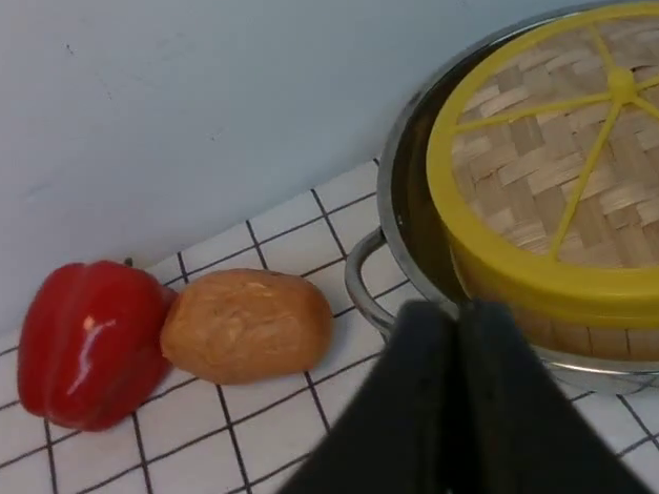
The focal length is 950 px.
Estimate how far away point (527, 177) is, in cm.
46.5
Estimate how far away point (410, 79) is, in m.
0.62
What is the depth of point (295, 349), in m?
0.50
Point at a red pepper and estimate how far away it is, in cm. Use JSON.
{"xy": [91, 368], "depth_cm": 48.8}
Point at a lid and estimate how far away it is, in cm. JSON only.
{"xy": [643, 144], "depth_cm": 44.9}
